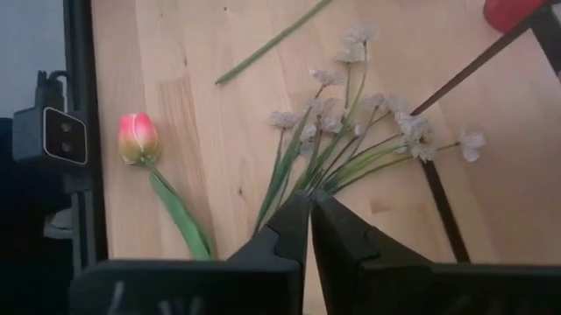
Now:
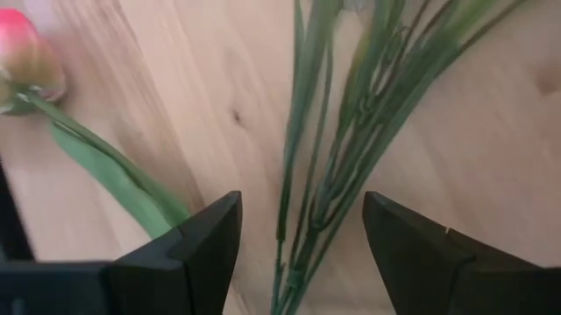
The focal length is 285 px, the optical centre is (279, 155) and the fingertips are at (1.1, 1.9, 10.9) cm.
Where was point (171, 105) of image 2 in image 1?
[209, 178]
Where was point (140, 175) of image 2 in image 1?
[189, 210]
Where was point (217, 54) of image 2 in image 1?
[238, 159]
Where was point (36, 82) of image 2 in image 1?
[150, 153]
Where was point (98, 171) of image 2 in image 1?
[168, 203]
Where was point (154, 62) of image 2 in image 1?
[205, 155]
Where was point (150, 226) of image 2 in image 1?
[187, 237]
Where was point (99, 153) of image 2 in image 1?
[171, 194]
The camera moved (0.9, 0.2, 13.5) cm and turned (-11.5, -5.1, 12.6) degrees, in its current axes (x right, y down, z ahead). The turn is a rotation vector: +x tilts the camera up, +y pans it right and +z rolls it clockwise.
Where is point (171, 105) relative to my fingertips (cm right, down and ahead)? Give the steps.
In image 1: (209, 178)
Lens distortion: small
Corrected for the turn = (209, 178) rotated by (11.5, 5.1, -12.6) degrees = (236, 133)
Parallax in x = 236 - 171 = 65 px
Pixels from centre = 236 - 279 = -43 px
Depth = (focal length * move right - pixels from centre * move ahead) / parallax = (285 * 0.9 - (-43) * 13.5) / 65 = (256.5 - (-580.5)) / 65 = 837 / 65 = 12.9 cm
Right of the camera = (x - centre x) * depth / focal length = (171 - 279) * 12.9 / 285 = -4.9 cm
Down from the camera = (y - centre y) * depth / focal length = (105 - 155) * 12.9 / 285 = -2.3 cm
Offset = (right, down, depth) - fingertips = (-4.9, -2.3, 12.9) - (1.1, 1.9, 10.9) = (-6.0, -4.2, 2.0) cm
Would closing now pinch that exact spot? no
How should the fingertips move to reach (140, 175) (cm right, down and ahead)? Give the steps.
In image 1: (189, 210)
Lens distortion: small
Corrected for the turn = (189, 210) rotated by (11.5, 5.1, -12.6) degrees = (225, 167)
Parallax in x = 225 - 140 = 85 px
Pixels from centre = 225 - 279 = -54 px
Depth = (focal length * move right - pixels from centre * move ahead) / parallax = (285 * 0.9 - (-54) * 13.5) / 85 = (256.5 - (-729)) / 85 = 985.5 / 85 = 11.6 cm
Right of the camera = (x - centre x) * depth / focal length = (140 - 279) * 11.6 / 285 = -5.7 cm
Down from the camera = (y - centre y) * depth / focal length = (175 - 155) * 11.6 / 285 = 0.8 cm
Offset = (right, down, depth) - fingertips = (-5.7, 0.8, 11.6) - (1.1, 1.9, 10.9) = (-6.8, -1.1, 0.7) cm
Would closing now pinch that exact spot? no
